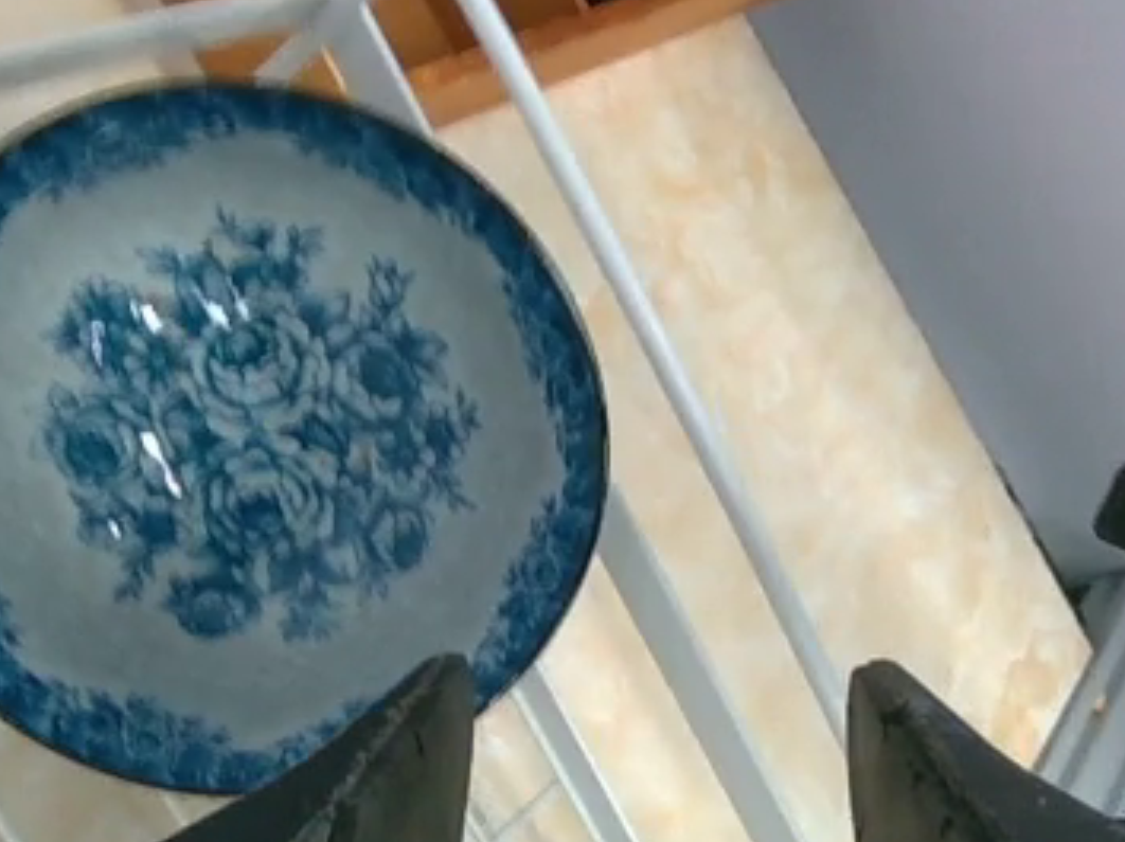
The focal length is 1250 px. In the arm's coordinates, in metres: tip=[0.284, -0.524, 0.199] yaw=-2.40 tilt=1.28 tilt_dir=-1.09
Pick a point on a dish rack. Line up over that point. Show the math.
Dish rack: at (316, 17)
Where the gripper would land: (172, 808)
Error right in the picture ≈ -0.028 m (measured in the arm's xy plane; from this camera angle, the point appears right of the landing spot)
Error up in the picture ≈ 0.127 m
Picture right, in the arm's axes = (cos(yaw), sin(yaw)) = (cos(-2.40), sin(-2.40)) = (-0.737, -0.675)
Picture up, in the arm's axes = (-sin(yaw), cos(yaw)) = (0.675, -0.737)
Move = error right · picture right + error up · picture up = -0.028 · (-0.737, -0.675) + 0.127 · (0.675, -0.737) = (0.106, -0.075) m
New position = tip + move = (0.284, -0.524) + (0.106, -0.075) = (0.390, -0.599) m
Distance to move = √(0.106² + (-0.075)²) = 0.130 m
Already lined up (within 0.02 m)? 0.130 ≥ 0.02, so no
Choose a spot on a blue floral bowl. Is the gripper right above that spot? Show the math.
Blue floral bowl: at (227, 414)
Where the gripper would land: (172, 808)
Error right in the picture ≈ -0.023 m (measured in the arm's xy plane; from this camera angle, the point appears right of the landing spot)
Error up in the picture ≈ 0.065 m
Picture right, in the arm's axes = (cos(yaw), sin(yaw)) = (cos(-2.40), sin(-2.40)) = (-0.737, -0.675)
Picture up, in the arm's axes = (-sin(yaw), cos(yaw)) = (0.675, -0.737)
Move = error right · picture right + error up · picture up = -0.023 · (-0.737, -0.675) + 0.065 · (0.675, -0.737) = (0.061, -0.032) m
New position = tip + move = (0.284, -0.524) + (0.061, -0.032) = (0.345, -0.556) m
Distance to move = √(0.061² + (-0.032)²) = 0.069 m
Lined up (within 0.02 m)? 0.069 ≥ 0.02, so no
